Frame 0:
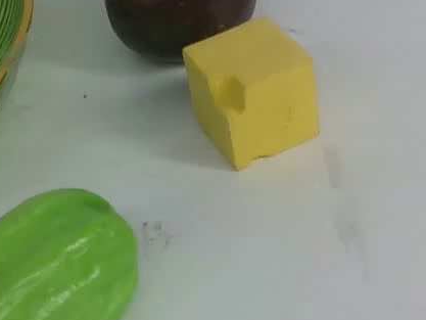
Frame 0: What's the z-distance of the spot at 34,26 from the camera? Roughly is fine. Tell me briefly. It's about 0.44m away.
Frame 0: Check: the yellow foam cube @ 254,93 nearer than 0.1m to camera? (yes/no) no
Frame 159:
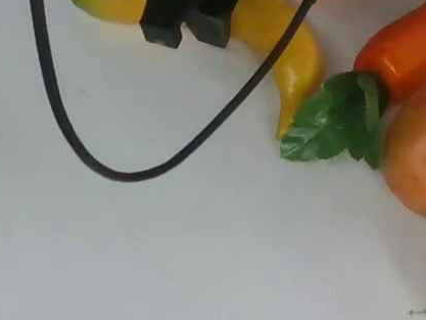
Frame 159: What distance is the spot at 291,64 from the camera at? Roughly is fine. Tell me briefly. It's about 0.56m away.
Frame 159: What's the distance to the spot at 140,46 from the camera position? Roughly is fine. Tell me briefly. Somewhere near 0.61m.
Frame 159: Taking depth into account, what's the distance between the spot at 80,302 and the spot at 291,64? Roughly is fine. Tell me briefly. Close to 0.19m.
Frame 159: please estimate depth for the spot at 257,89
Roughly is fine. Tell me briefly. Somewhere near 0.58m.
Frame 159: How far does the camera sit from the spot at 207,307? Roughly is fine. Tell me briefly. Its depth is about 0.49m.
